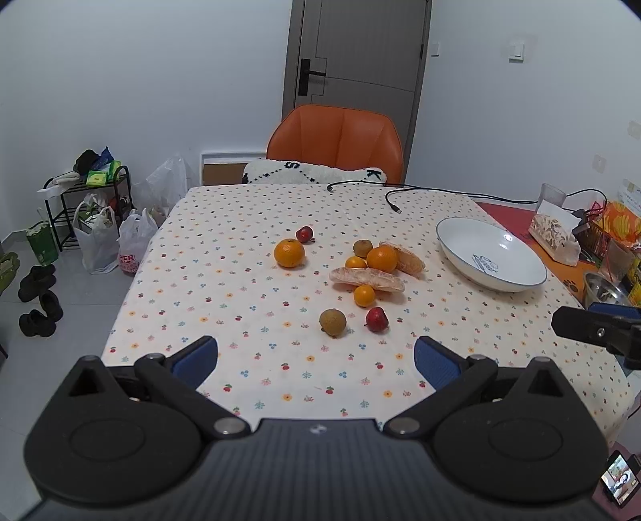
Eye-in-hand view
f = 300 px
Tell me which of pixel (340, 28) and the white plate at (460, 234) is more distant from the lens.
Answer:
pixel (340, 28)
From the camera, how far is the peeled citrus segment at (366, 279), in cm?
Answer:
35.2
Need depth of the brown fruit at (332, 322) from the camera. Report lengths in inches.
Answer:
11.7
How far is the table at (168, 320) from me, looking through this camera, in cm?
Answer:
29.2
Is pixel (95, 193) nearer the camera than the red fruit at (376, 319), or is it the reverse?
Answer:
red fruit at (376, 319)
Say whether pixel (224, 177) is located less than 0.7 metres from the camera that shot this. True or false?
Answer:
false
